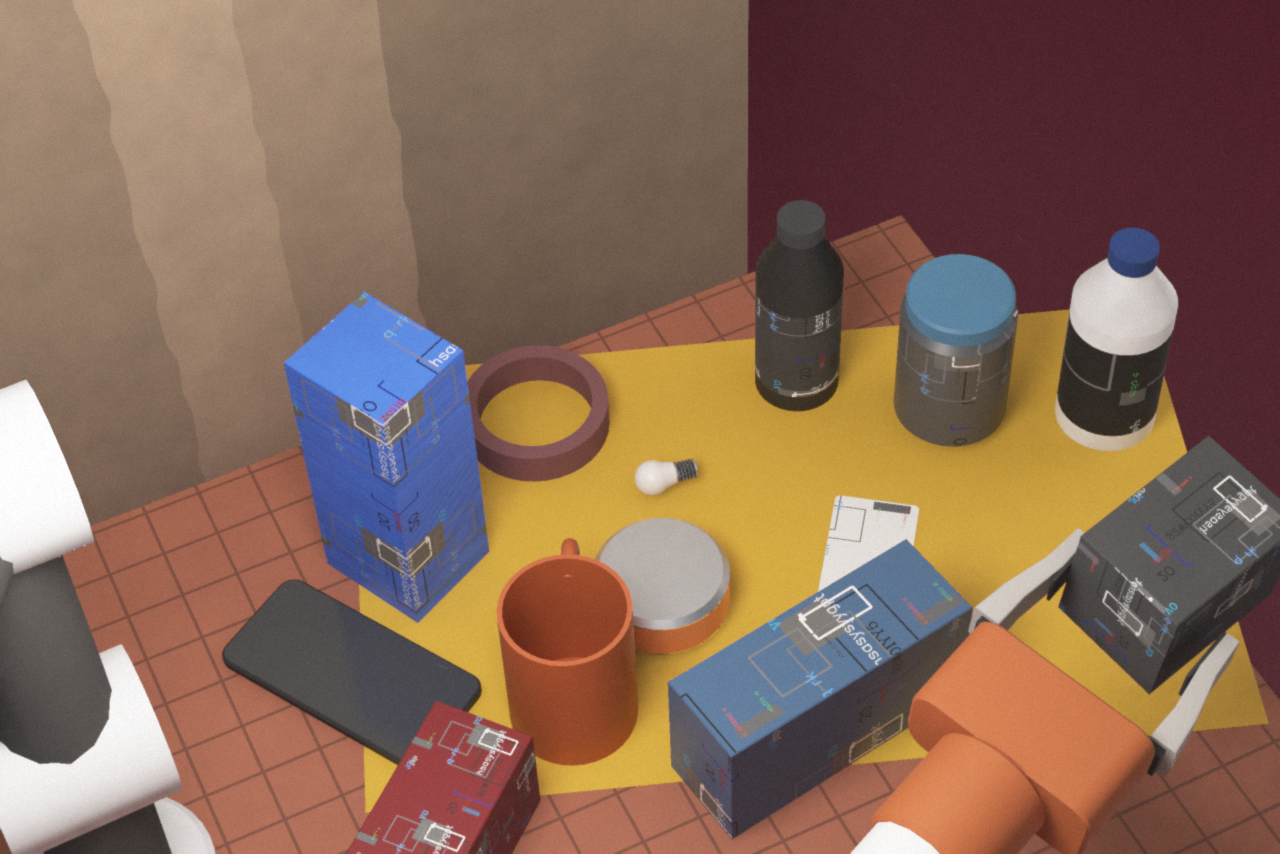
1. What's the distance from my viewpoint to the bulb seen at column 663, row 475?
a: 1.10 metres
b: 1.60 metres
b: 1.60 metres
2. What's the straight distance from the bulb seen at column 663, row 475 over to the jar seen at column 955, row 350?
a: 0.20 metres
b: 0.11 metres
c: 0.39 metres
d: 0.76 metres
a: 0.20 metres
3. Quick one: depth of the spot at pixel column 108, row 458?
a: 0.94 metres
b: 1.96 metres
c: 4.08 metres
b: 1.96 metres
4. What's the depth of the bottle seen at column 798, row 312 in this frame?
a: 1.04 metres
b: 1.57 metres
b: 1.57 metres
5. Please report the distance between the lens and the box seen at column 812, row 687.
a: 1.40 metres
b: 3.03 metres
a: 1.40 metres
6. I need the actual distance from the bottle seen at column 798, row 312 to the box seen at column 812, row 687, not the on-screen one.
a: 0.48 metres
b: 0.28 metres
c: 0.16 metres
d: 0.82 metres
b: 0.28 metres
